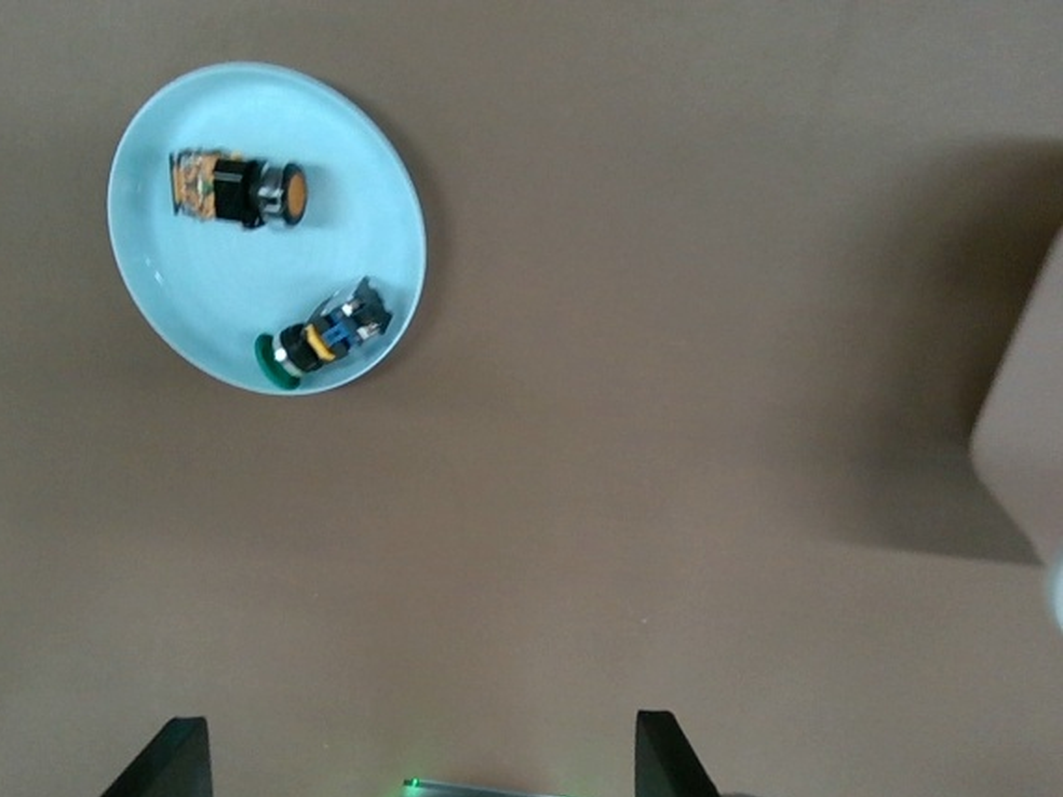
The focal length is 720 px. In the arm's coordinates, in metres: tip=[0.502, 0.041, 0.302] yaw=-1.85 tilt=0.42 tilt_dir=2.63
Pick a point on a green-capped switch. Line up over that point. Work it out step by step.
Green-capped switch: pixel (324, 339)
Where the gripper would land: (506, 312)
Offset right in the image: about -0.102 m
Offset up in the image: about -0.005 m
Image right, in the arm's axes = (cos(yaw), sin(yaw)) = (cos(-1.85), sin(-1.85)) = (-0.276, -0.961)
Image up, in the arm's axes = (-sin(yaw), cos(yaw)) = (0.961, -0.276)
Move = offset right * image right + offset up * image up = -0.102 * (-0.276, -0.961) + (-0.005) * (0.961, -0.276) = (0.023, 0.099) m
New position = tip + move = (0.502, 0.041) + (0.023, 0.099) = (0.525, 0.140) m
Length of the move = sqrt(0.023^2 + 0.099^2) = 0.102 m
Lined up already (within 0.02 m)? 0.102 >= 0.02, so no
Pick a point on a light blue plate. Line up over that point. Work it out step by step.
Light blue plate: pixel (188, 280)
Where the gripper would land: (506, 312)
Offset right in the image: about -0.194 m
Offset up in the image: about 0.020 m
Image right, in the arm's axes = (cos(yaw), sin(yaw)) = (cos(-1.85), sin(-1.85)) = (-0.276, -0.961)
Image up, in the arm's axes = (-sin(yaw), cos(yaw)) = (0.961, -0.276)
Move = offset right * image right + offset up * image up = -0.194 * (-0.276, -0.961) + 0.020 * (0.961, -0.276) = (0.073, 0.181) m
New position = tip + move = (0.502, 0.041) + (0.073, 0.181) = (0.575, 0.222) m
Length of the move = sqrt(0.073^2 + 0.181^2) = 0.195 m
Lined up already (within 0.02 m)? 0.195 >= 0.02, so no
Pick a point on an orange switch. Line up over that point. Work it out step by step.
Orange switch: pixel (244, 190)
Where the gripper would land: (506, 312)
Offset right in the image: about -0.138 m
Offset up in the image: about 0.076 m
Image right, in the arm's axes = (cos(yaw), sin(yaw)) = (cos(-1.85), sin(-1.85)) = (-0.276, -0.961)
Image up, in the arm's axes = (-sin(yaw), cos(yaw)) = (0.961, -0.276)
Move = offset right * image right + offset up * image up = -0.138 * (-0.276, -0.961) + 0.076 * (0.961, -0.276) = (0.111, 0.112) m
New position = tip + move = (0.502, 0.041) + (0.111, 0.112) = (0.613, 0.153) m
Length of the move = sqrt(0.111^2 + 0.112^2) = 0.158 m
Lined up already (within 0.02 m)? 0.158 >= 0.02, so no
